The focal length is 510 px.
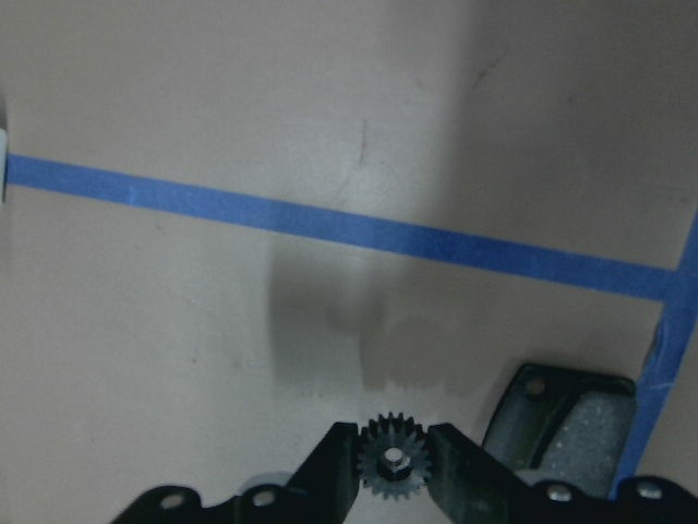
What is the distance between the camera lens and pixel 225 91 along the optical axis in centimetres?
14.9

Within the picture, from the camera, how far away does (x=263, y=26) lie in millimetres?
143

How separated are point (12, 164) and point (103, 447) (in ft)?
0.357

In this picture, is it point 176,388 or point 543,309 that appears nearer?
point 543,309

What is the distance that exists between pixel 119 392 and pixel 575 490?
0.509ft

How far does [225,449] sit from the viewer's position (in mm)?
188

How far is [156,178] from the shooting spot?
0.160 metres

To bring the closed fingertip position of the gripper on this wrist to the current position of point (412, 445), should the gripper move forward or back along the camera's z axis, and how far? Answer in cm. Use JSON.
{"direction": "back", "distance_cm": 2.3}

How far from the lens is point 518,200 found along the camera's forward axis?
148 millimetres

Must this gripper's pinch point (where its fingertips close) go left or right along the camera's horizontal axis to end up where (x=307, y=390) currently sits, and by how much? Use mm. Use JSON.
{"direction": "left", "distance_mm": 28}

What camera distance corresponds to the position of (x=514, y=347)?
0.162 metres

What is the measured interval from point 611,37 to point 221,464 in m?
0.188

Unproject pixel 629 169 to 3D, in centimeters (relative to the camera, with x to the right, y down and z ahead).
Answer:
(7.8, -2.6, 14.1)

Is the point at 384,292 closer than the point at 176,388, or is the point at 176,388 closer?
the point at 384,292

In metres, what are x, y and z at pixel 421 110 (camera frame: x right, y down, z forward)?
(0.020, -0.044, 0.144)

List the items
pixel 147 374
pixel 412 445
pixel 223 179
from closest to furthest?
pixel 412 445 → pixel 223 179 → pixel 147 374

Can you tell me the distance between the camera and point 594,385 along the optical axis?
154mm

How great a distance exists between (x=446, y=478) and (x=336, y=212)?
8.1 centimetres

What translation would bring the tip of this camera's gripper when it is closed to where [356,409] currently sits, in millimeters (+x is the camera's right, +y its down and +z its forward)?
(-11, -7, 16)

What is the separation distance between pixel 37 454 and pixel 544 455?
0.630 feet

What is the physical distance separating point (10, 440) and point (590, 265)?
22.5 centimetres

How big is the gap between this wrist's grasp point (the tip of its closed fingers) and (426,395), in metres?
0.021

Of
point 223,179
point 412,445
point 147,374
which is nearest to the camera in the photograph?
point 412,445

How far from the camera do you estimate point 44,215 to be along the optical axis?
0.169 m

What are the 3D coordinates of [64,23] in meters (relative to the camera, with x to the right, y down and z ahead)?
(-0.085, -0.071, 0.149)

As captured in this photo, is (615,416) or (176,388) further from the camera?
(176,388)

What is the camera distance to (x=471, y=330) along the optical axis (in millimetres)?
162
